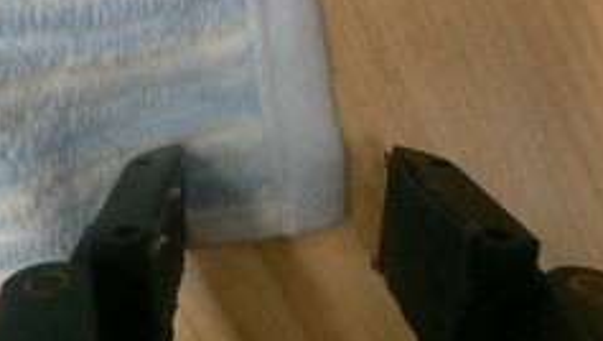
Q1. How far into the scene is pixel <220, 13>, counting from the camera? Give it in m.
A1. around 0.105 metres

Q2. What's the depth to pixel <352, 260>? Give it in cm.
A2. around 11.6 centimetres

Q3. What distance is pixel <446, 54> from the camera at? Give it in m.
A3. around 0.112 metres

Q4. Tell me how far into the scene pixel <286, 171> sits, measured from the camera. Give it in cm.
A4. around 11.1 centimetres

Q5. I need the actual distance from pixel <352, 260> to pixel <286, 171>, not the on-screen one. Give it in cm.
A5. around 2.3 centimetres

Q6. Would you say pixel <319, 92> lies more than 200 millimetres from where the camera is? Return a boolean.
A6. false

